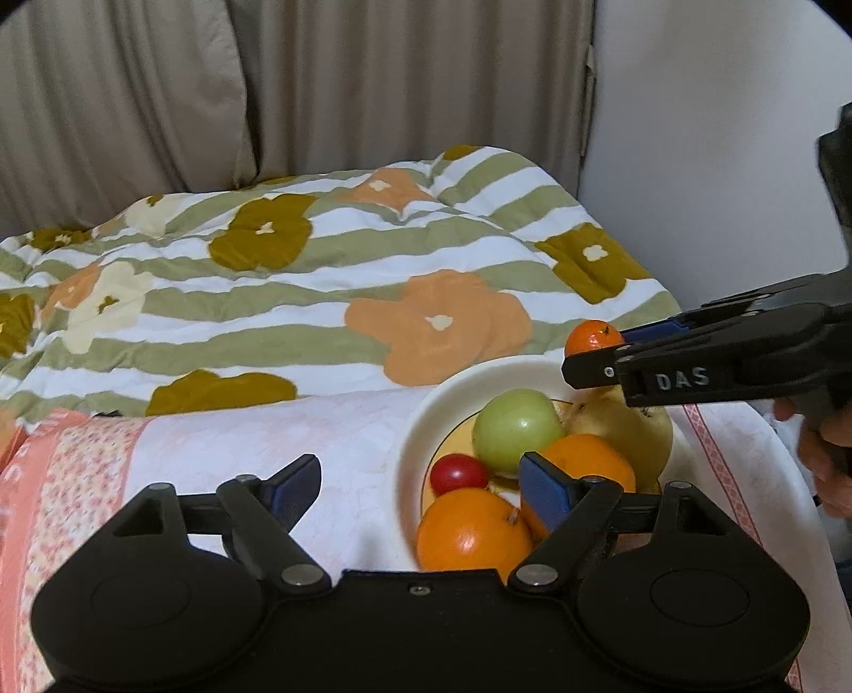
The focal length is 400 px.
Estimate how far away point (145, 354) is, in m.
0.576
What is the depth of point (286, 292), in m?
0.656
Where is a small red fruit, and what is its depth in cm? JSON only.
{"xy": [458, 475], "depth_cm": 21.2}
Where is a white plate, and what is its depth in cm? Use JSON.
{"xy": [426, 421], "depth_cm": 24.0}
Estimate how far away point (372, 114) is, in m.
0.990
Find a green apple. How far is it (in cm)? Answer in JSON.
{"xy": [517, 429], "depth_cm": 21.2}
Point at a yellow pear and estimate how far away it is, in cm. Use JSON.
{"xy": [634, 427], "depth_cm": 19.4}
